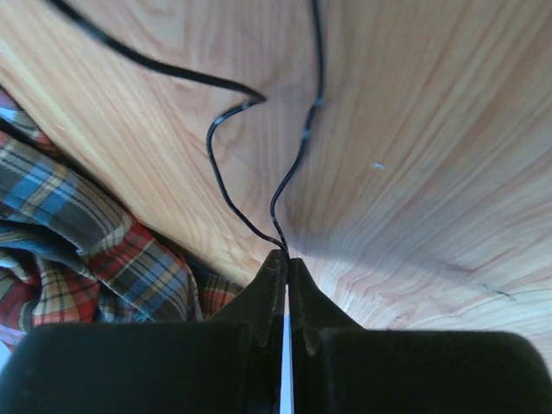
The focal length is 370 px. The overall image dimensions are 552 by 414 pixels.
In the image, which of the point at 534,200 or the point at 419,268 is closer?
the point at 534,200

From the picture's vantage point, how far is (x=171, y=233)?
9.35 inches

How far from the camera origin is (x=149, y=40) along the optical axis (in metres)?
0.079

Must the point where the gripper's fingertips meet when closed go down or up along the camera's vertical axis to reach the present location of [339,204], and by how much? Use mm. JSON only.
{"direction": "up", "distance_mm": 21}

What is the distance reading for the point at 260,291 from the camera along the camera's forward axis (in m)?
0.098

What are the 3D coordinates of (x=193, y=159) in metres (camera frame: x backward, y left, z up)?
(-0.123, 0.027, 0.016)

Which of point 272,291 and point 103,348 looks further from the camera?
point 272,291

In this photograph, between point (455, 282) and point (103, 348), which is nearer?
point (103, 348)

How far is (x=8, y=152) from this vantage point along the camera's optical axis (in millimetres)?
163

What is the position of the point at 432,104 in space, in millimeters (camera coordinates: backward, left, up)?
(-60, -26, 17)

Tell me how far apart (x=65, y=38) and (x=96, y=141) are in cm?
6.2

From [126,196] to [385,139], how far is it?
173 millimetres

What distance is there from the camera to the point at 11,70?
0.129m

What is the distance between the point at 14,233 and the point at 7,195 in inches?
1.28

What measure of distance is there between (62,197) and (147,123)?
94 millimetres

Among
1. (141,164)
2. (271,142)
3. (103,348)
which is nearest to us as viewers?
(103,348)

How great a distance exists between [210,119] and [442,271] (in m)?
0.081

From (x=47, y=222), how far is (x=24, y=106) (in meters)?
0.056

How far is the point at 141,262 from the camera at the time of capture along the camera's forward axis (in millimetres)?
239

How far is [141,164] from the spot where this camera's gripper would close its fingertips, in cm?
7.0

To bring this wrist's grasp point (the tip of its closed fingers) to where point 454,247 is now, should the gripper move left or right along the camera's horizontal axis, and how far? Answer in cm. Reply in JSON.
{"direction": "right", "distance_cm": 4.2}

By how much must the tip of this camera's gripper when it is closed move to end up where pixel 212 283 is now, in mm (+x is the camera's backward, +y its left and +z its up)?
(-129, 52, -37)

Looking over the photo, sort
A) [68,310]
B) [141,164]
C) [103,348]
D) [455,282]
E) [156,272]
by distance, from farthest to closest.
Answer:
[156,272] → [68,310] → [141,164] → [455,282] → [103,348]

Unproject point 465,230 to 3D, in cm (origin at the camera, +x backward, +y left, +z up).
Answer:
(-8.7, -4.5, -0.6)

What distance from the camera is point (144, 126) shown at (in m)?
0.118

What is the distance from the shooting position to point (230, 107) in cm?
8.7

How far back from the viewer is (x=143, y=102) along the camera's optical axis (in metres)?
0.105
